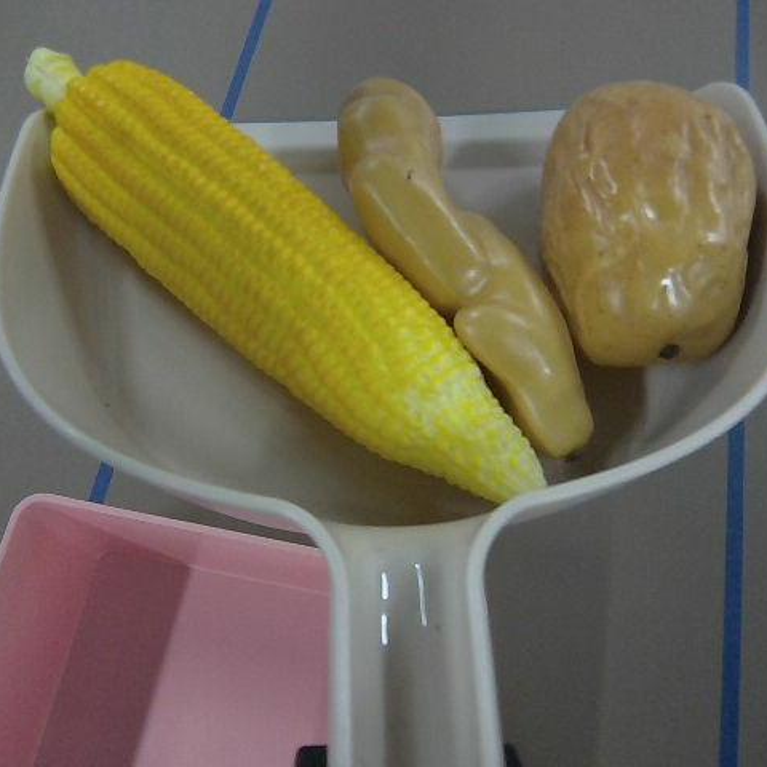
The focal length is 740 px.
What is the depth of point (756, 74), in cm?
60.0
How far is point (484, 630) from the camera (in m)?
0.132
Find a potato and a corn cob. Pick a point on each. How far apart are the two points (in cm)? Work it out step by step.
Potato: pixel (649, 168), depth ≈ 16.9 cm
Corn cob: pixel (170, 179), depth ≈ 18.9 cm
Gap in the image plane ≈ 11.4 cm
Depth gap = 18.9 − 16.9 = 2.0 cm
Total distance = √(gap in the image plane² + depth gap²) = √(11.4² + 2.0²) = 11.6 cm
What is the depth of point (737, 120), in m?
0.201
